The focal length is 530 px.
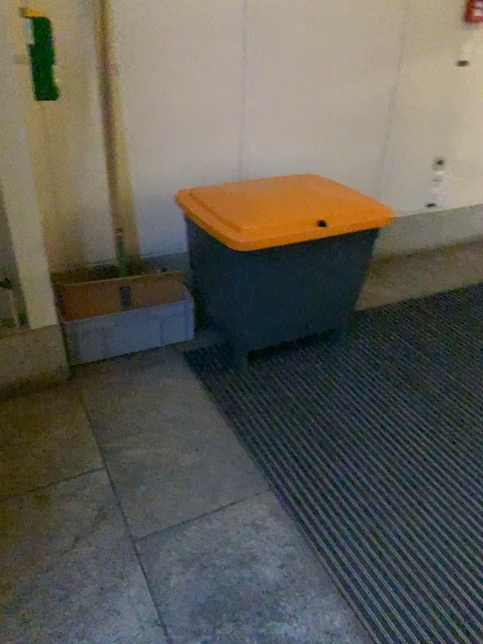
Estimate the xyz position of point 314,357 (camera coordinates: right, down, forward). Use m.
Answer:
(0.35, 0.20, 2.53)

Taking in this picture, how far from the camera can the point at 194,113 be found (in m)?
2.47

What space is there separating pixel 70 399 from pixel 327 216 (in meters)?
1.29

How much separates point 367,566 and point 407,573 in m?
0.12

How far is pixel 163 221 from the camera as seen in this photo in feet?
8.80

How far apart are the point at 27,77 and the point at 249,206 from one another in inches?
39.5

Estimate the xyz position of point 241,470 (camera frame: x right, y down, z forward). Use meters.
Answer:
(0.00, 0.56, 1.91)

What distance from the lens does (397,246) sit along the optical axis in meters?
3.50

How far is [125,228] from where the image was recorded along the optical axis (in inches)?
95.3

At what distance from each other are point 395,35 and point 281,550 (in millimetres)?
2493

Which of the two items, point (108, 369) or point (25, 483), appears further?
point (108, 369)

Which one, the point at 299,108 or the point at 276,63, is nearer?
the point at 276,63

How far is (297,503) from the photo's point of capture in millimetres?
1786

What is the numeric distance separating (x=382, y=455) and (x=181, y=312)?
1107 mm

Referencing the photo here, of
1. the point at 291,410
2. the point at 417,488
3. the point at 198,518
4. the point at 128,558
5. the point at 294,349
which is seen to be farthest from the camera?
the point at 294,349

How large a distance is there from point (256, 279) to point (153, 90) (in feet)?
3.20

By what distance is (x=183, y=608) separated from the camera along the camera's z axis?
4.78ft

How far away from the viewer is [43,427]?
2.05m

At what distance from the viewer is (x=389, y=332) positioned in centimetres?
275

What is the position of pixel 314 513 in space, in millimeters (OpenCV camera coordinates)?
(243, 651, 1753)

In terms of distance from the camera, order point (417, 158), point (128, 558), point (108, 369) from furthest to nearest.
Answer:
point (417, 158), point (108, 369), point (128, 558)

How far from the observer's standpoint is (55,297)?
7.19 feet

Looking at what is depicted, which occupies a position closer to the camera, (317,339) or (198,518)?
(198,518)
